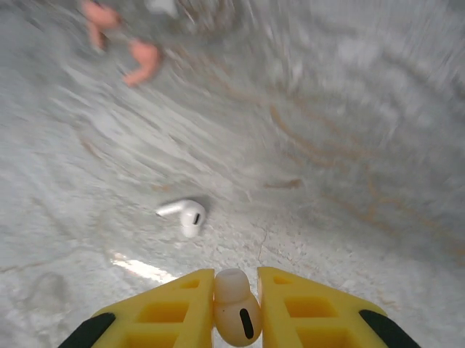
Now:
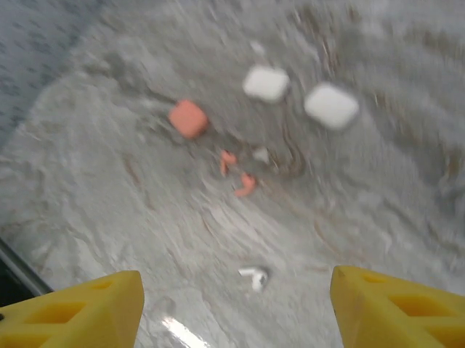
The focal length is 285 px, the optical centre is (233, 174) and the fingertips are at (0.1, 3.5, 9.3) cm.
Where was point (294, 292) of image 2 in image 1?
[251, 226]
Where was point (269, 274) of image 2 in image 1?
[208, 206]
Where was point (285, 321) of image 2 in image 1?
[243, 272]
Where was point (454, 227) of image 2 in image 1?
out of view
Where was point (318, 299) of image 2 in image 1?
[291, 230]
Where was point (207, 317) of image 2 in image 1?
[121, 290]
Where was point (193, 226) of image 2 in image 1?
[67, 151]
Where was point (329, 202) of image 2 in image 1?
[291, 69]
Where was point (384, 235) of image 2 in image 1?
[386, 109]
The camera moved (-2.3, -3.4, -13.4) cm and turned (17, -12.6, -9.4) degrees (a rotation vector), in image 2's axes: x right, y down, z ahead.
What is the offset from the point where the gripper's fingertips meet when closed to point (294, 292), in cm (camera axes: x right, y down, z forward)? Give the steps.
Same point in image 1: (251, 226)
Lens distortion: small
With the camera's turn undone = (251, 226) rotated by (-17, 12.6, 9.4) degrees = (304, 334)
Disparity in y = 334 - 292 = 42 px
Pixels from centre = 334 - 174 = 160 px
Depth = (focal length * move down - pixels from centre * move ahead) / disparity = (285 * (-3.4) - 160 * (-13.4)) / 42 = (-969 - (-2144)) / 42 = 1175 / 42 = 28.0 cm
Right of the camera ~ 6.0 cm
Down from the camera ~ 11.7 cm
From the fingertips = (right, down, depth) - fingertips = (6.0, 11.7, 28.0) - (0.1, 3.5, 9.3) = (5.9, 8.2, 18.7) cm
If I closed now, would that point be between the fingertips? no
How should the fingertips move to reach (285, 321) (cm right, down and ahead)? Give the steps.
Same point in image 1: (243, 272)
Lens distortion: small
With the camera's turn undone = (243, 272) rotated by (-17, 12.6, 9.4) degrees = (287, 392)
Disparity in y = 392 - 321 = 71 px
Pixels from centre = 392 - 174 = 218 px
Depth = (focal length * move down - pixels from centre * move ahead) / disparity = (285 * (-3.4) - 218 * (-13.4)) / 71 = (-969 - (-2921.2)) / 71 = 1952.2 / 71 = 27.5 cm
Right of the camera ~ 5.0 cm
Down from the camera ~ 14.4 cm
From the fingertips = (right, down, depth) - fingertips = (5.0, 14.4, 27.5) - (0.1, 3.5, 9.3) = (4.9, 10.9, 18.2) cm
If I closed now, would that point be between the fingertips? no
